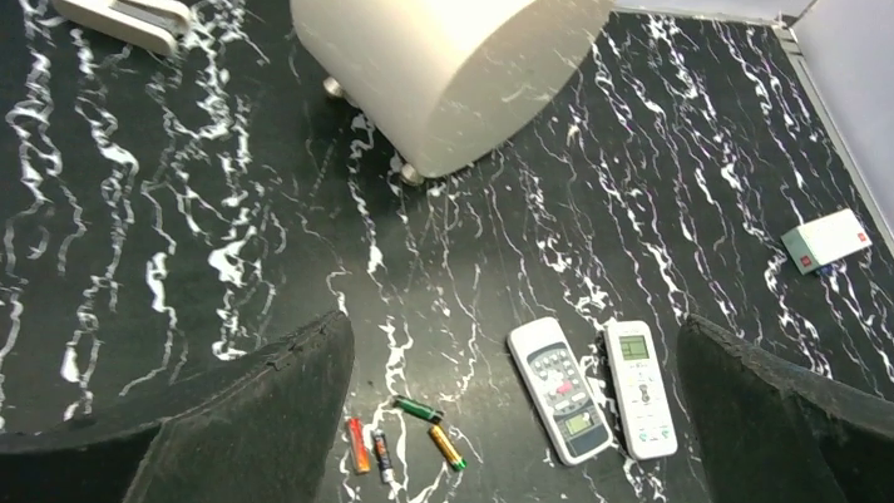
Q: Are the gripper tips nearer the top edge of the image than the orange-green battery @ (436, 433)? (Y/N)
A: Y
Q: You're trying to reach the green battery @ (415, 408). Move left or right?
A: left
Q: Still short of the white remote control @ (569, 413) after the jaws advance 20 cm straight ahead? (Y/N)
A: N
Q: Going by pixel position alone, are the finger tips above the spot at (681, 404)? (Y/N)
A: Y
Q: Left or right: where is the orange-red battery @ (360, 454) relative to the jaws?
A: left
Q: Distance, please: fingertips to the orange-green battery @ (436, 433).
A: roughly 34.6 cm
